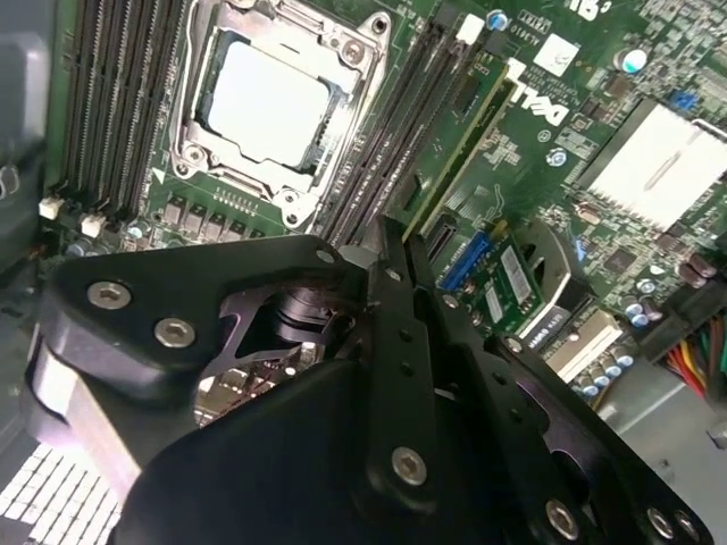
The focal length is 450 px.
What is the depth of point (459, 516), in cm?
6.6
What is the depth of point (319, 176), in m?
0.205
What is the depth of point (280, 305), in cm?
11.0
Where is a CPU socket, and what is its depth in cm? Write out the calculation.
Pixel: (278, 80)
Edge pixels: (176, 95), (359, 123)
Apparent span = √((359 - 176)² + (123 - 95)²) = 185 px
Physical span ≈ 7.9 cm
Depth = focal length × physical span / apparent span = 450 × 7.9 / 185 = 19.2 cm
